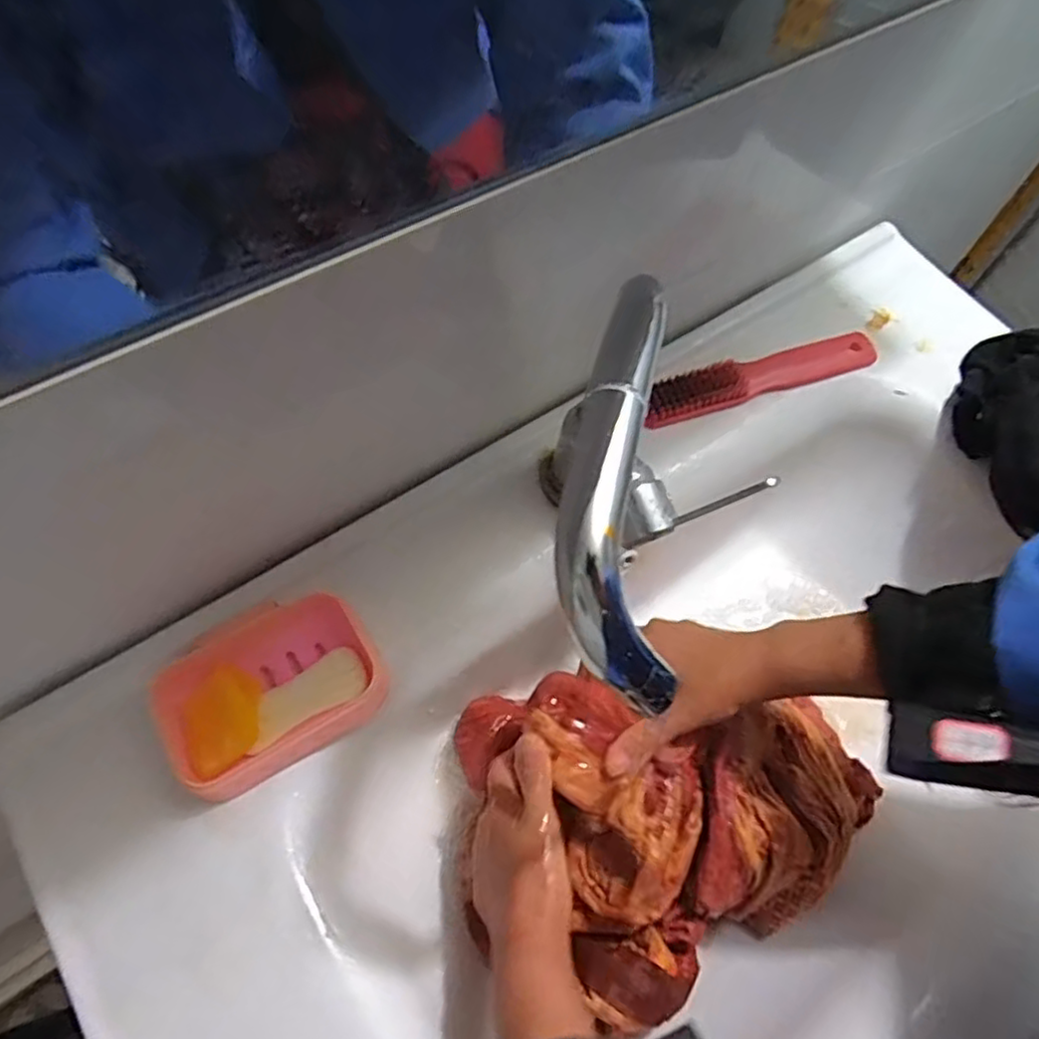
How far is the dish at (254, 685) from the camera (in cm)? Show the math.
Opposite edges: (165, 750), (367, 635)
Actual size across the view ≈ 13.8 cm
Size in pixels = √((367 − 165)² + (750 − 635)²) = 232 px
Focal length ≈ 680 px
Distance from the camera = focal length × actual size ÷ size in pixels = 680 × 13.8 ÷ 232 = 40.4 cm
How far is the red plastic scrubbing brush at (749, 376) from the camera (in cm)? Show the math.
Opposite edges: (649, 408), (871, 342)
Actual size across the view ≈ 18.4 cm
Size in pixels = √((871 − 649)² + (408 − 342)²) = 232 px
Distance from the camera = focal length × actual size ÷ size in pixels = 680 × 18.4 ÷ 232 = 53.9 cm
